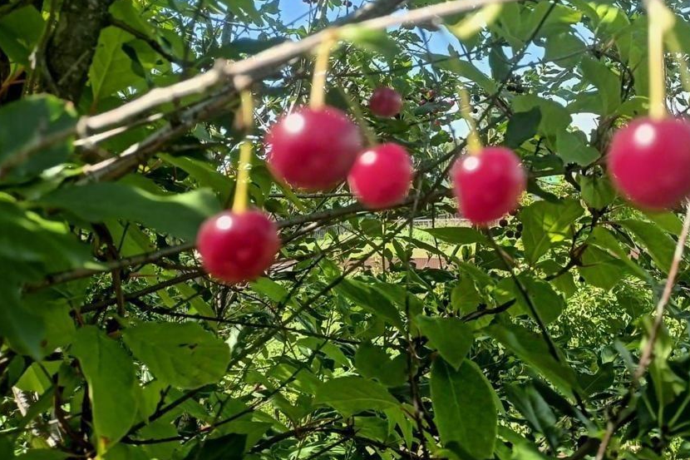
Prompt: Find the depth of the cluster of cherries located at (x=477, y=172). Answer in inches. Digits only.
Response: 10.0

Prompt: Give me the depth of the broad green leaf located at (x=135, y=205). Answer in inches. Digits only.
Response: 9.4

Prompt: Please report the distance between the lens and the cherry stem located at (x=656, y=57). Answer in inches. Digits only.
Response: 8.0

Prompt: Does the yellow-green stem located at (x=244, y=155) fall at a range of less than 6.5 inches from the camera?
Response: No.

Prompt: Give me the depth of the spot at (x=8, y=309). Answer in inches. Digits only.
Response: 10.0

Prompt: How far is the cherry stem located at (x=656, y=57) from the yellow-green stem located at (x=244, y=155)? Answer in inches. Digits only.
Response: 3.2

